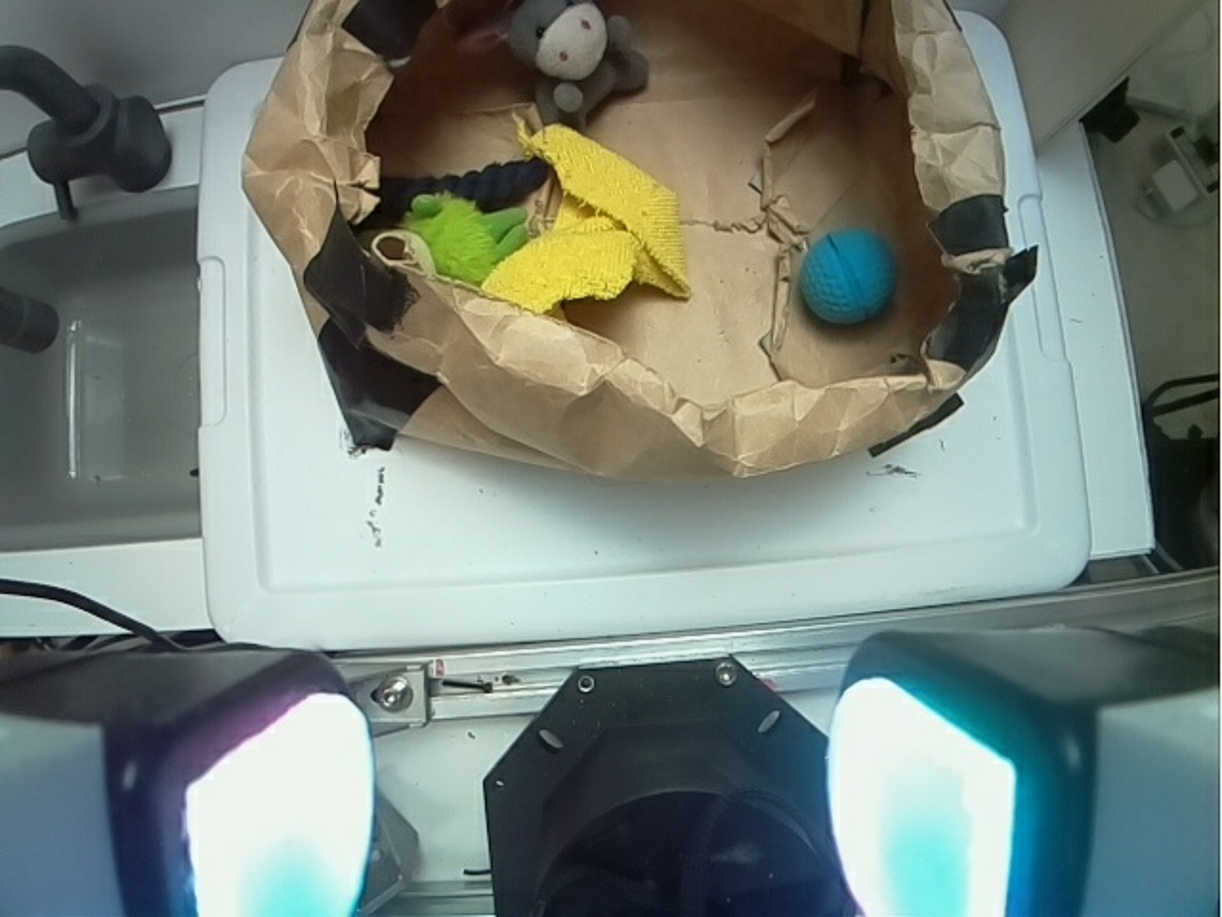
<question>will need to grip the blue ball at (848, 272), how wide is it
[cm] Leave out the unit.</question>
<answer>4.1</answer>
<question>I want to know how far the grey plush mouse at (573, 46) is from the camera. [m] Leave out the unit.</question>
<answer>0.259</answer>
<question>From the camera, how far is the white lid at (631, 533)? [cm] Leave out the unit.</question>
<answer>28.9</answer>
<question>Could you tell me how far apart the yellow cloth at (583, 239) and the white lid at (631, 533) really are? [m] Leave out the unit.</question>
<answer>0.130</answer>
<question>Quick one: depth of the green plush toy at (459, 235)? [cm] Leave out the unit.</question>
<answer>27.1</answer>
